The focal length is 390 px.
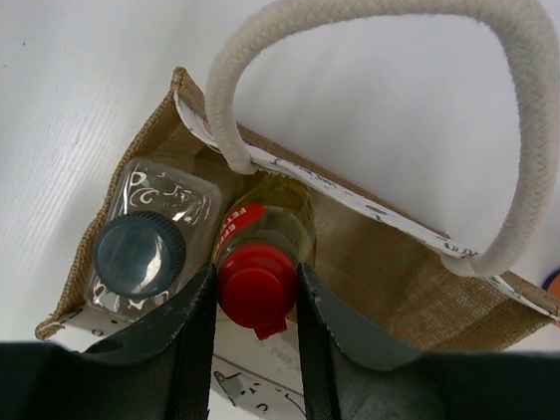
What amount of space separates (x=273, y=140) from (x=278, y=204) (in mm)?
152

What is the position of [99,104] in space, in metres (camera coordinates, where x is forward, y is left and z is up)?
(0.321, 0.151, 0.089)

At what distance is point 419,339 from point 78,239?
281 mm

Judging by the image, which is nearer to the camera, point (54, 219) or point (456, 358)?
point (456, 358)

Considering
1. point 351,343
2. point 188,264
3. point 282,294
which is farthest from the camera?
point 188,264

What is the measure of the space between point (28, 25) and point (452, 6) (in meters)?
0.355

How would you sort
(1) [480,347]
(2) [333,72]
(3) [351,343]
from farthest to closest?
(2) [333,72] > (1) [480,347] > (3) [351,343]

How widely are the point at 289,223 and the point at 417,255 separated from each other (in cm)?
19.0

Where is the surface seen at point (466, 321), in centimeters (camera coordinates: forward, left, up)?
(21.2, -10.1, -6.1)

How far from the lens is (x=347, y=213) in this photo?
326mm

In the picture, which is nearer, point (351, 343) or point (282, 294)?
point (351, 343)

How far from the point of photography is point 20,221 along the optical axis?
0.330 meters

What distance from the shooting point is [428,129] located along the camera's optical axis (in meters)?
0.323

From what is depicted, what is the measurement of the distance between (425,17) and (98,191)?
305 millimetres

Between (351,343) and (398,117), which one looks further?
(398,117)

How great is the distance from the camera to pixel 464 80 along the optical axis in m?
0.319

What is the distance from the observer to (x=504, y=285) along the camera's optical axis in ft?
0.589

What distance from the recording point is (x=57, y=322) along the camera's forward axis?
0.175 meters

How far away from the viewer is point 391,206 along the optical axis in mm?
327

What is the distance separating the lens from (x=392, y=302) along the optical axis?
0.330m

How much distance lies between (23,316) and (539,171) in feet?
1.294

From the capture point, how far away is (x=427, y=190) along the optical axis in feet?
1.076

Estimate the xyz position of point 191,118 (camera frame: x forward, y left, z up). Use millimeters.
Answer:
(173, 39, 41)
